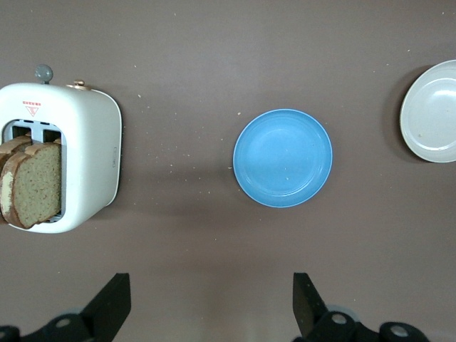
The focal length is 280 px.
1. Which side edge, left or right, would the toaster leave the frame through if it took the shortest horizontal path out?
left
2. Is the toaster less or more of a hazard to an arm working on the left side of the view than to one on the right?
more
